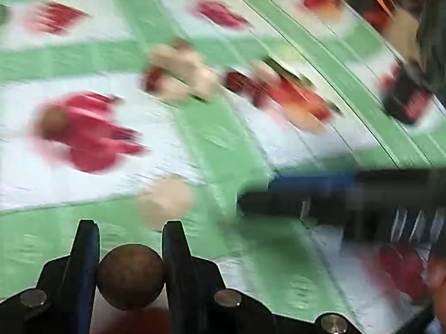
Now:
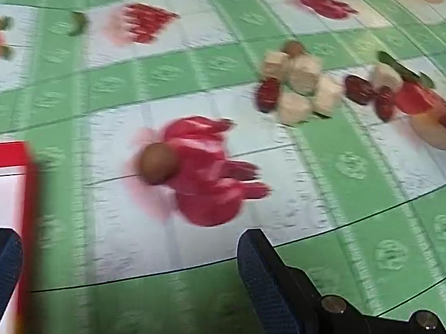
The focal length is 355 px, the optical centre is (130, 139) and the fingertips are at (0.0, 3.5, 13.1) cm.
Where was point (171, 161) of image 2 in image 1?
[67, 124]
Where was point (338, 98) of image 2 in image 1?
[216, 86]
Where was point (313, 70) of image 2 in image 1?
[198, 63]
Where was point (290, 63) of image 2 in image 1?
[177, 57]
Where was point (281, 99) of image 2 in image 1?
[165, 84]
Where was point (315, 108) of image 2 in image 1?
[194, 92]
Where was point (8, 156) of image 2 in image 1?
out of view
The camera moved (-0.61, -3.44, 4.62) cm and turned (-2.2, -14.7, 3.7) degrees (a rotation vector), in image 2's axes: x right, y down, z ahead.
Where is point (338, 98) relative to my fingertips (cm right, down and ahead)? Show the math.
Match in image 1: (216, 86)
Lens distortion: too large to triangulate
Depth by eye ≈ 21.2 cm
Right of the camera ≈ 14.3 cm
Down from the camera ≈ -2.8 cm
From the fingertips = (right, down, depth) − fingertips = (14.3, -2.8, 21.2) − (0.0, 3.5, 13.1) = (14.3, -6.3, 8.1) cm
Would the fingertips close on that exact spot? no
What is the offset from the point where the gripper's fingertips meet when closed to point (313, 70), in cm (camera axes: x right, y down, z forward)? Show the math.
Match in image 1: (198, 63)
Lens distortion: too large to triangulate
Depth by eye ≈ 22.8 cm
Right of the camera ≈ 13.3 cm
Down from the camera ≈ -5.0 cm
From the fingertips = (right, down, depth) − fingertips = (13.3, -5.0, 22.8) − (0.0, 3.5, 13.1) = (13.3, -8.5, 9.7) cm
Would the fingertips close on that exact spot? no
